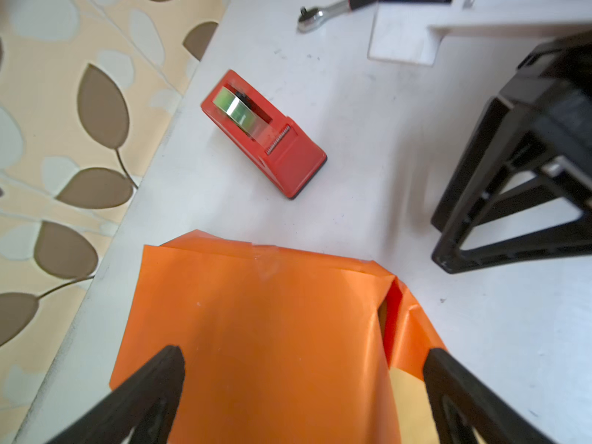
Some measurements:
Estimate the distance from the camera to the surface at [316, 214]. The depth of the surface at [316, 214] is 26 cm.
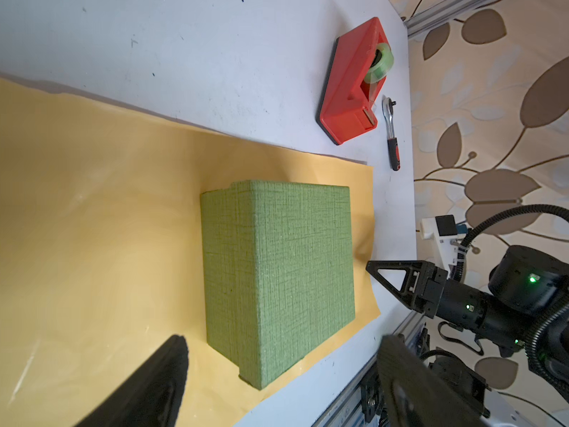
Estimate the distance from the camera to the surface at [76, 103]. The depth of the surface at [76, 103] is 15 cm.
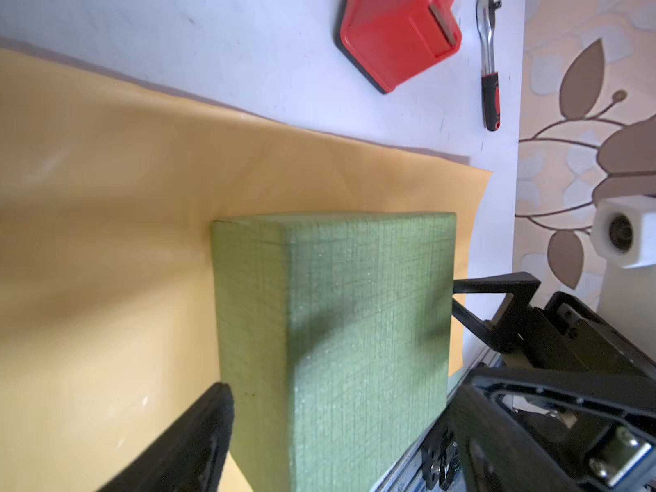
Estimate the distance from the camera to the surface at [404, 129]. The depth of the surface at [404, 129] is 25 cm.
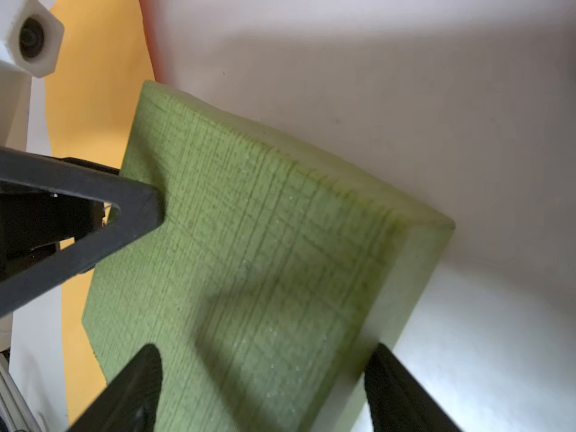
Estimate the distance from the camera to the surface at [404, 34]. The depth of the surface at [404, 34] is 14 cm.
